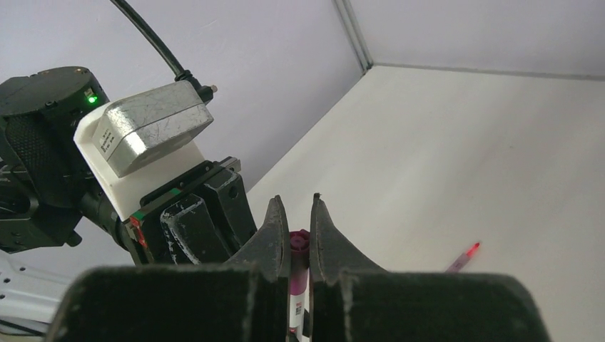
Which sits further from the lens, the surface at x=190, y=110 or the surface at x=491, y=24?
surface at x=491, y=24
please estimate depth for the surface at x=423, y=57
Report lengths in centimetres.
73.5
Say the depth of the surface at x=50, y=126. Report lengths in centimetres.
17.1
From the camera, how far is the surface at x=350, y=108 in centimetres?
77.3
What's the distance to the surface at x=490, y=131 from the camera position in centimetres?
52.8
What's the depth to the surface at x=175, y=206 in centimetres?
16.4
